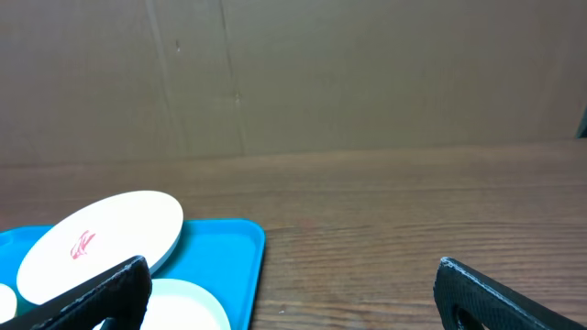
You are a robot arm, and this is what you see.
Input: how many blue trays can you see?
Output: just one
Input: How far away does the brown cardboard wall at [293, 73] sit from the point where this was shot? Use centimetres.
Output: 56.8
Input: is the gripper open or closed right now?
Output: it's open
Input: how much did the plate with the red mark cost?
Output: can't tell from the photo
